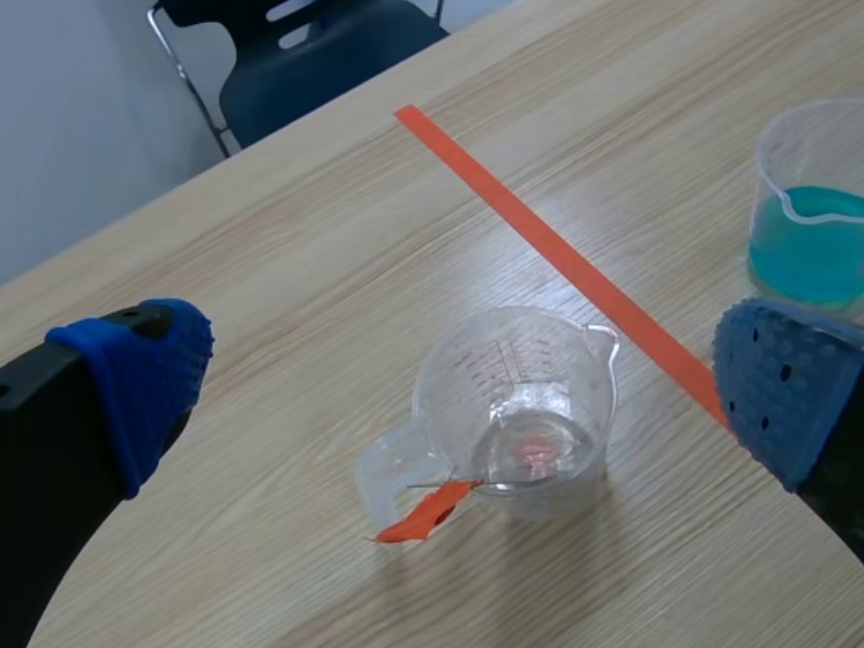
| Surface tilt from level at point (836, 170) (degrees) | 88 |
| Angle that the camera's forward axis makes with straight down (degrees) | 35 |
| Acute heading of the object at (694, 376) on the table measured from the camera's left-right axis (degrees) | 58 |
